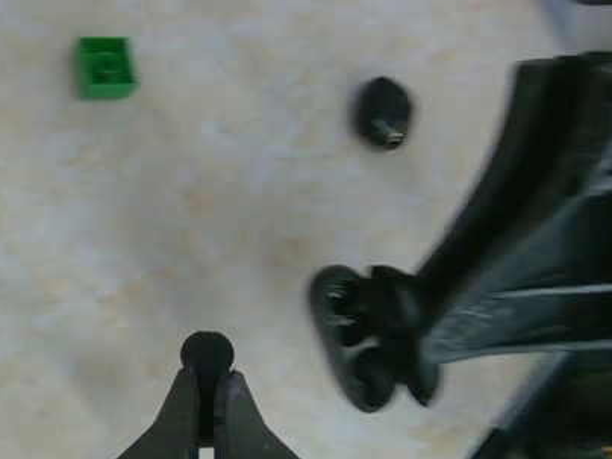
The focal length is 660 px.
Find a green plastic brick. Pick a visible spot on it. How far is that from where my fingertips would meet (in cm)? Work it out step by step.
Where the fingertips would meet: pixel (212, 388), depth ≈ 14.9 cm
Green plastic brick: pixel (105, 68), depth ≈ 39.8 cm
Forward = object depth - fingertip depth = 39.8 - 14.9 = 24.9 cm
Right of the fingertips ≈ -6.5 cm
Down from the fingertips ≈ -16.2 cm
Straight-line distance = sqrt(forward^2 + right^2 + down^2) = sqrt(24.9^2 + (-6.5)^2 + (-16.2)^2) = 30.4 cm
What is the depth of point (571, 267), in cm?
24.4
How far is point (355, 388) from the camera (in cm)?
26.9
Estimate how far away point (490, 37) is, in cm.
58.2
